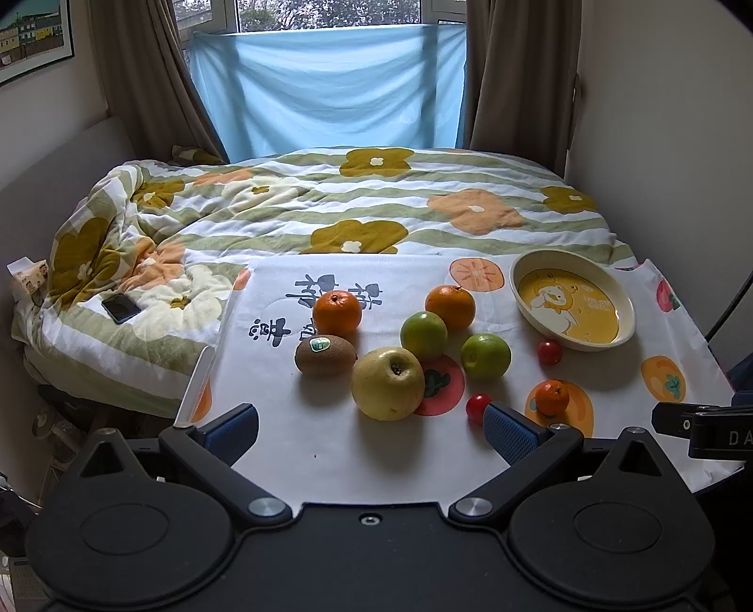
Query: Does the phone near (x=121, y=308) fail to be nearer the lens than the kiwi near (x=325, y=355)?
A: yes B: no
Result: A: yes
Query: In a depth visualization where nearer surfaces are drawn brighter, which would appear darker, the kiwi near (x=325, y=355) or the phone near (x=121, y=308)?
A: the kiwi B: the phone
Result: B: the phone
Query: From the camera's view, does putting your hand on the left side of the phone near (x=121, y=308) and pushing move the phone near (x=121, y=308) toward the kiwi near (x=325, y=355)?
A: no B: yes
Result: B: yes
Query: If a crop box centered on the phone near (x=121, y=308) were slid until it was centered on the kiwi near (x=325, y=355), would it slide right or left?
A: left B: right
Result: B: right
